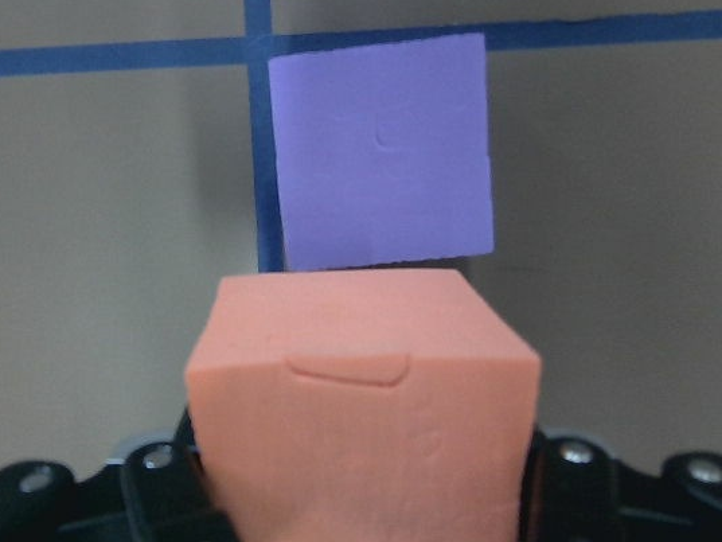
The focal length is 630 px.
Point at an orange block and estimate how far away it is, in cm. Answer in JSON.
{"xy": [365, 400], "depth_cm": 11.2}
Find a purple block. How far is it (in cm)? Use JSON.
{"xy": [379, 124], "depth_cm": 17.1}
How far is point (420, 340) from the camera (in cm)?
11.9
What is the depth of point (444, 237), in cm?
17.5
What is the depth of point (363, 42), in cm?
22.8
